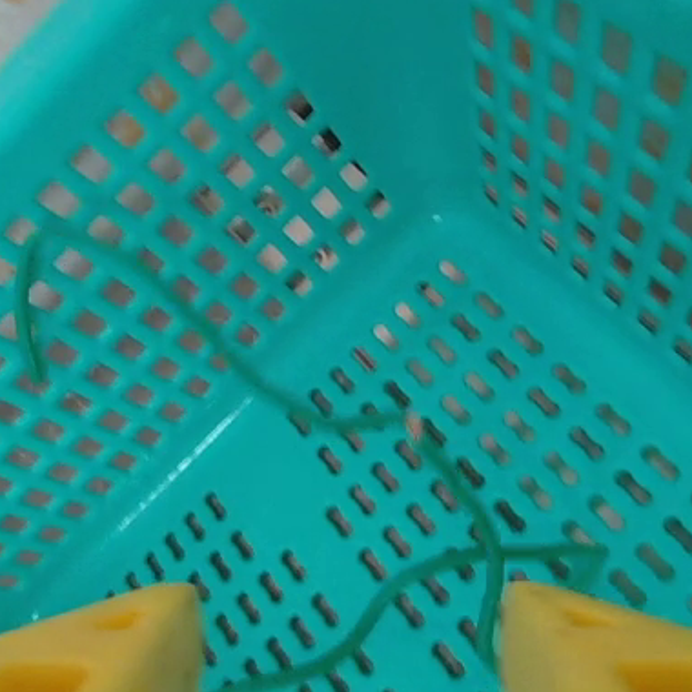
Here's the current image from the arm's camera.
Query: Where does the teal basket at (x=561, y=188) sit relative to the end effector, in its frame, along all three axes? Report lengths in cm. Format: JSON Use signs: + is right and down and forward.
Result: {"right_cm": 4.7, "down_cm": -3.5, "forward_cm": 8.8}
